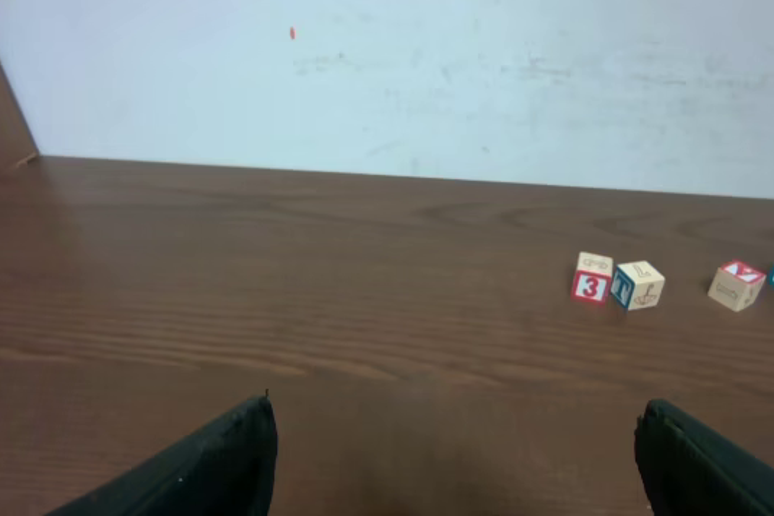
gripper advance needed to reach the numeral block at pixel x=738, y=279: 27.8 centimetres
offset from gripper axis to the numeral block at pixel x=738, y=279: 23.9 centimetres to the right, then 12.0 centimetres down
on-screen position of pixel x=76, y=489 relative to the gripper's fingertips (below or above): below
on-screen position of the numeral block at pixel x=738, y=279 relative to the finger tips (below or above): above
